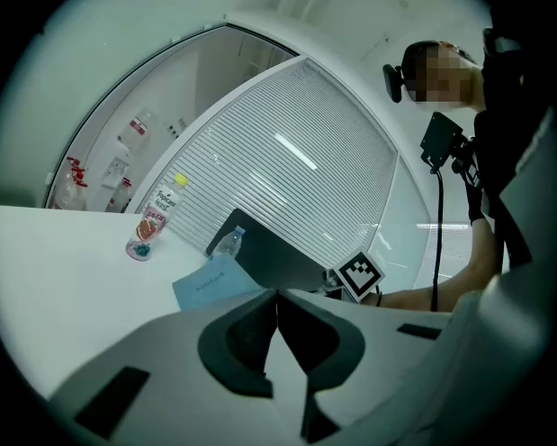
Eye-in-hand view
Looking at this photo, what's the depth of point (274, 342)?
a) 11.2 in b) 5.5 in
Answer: a
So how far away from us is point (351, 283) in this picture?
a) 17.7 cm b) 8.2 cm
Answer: a
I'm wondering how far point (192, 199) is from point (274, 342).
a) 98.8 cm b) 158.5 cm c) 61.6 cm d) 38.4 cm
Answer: c
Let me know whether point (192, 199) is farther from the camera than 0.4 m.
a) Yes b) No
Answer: a
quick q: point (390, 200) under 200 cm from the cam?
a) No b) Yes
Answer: b
